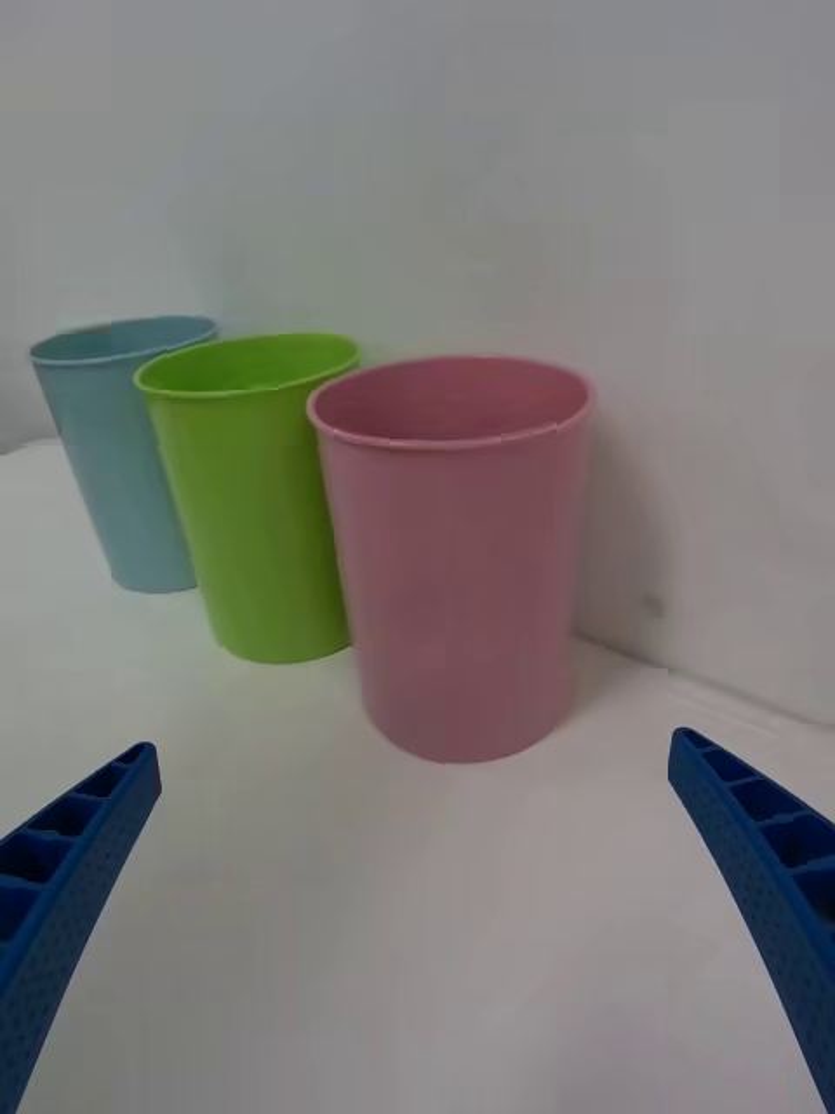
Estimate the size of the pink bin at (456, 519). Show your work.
Real span ≈ 26.0 cm
Edge pixels: (441, 356), (517, 751)
Apparent span = √((517 − 441)² + (751 − 356)²) = 402 px
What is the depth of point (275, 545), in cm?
47.9
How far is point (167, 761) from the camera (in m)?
0.45
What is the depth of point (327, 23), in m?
0.45
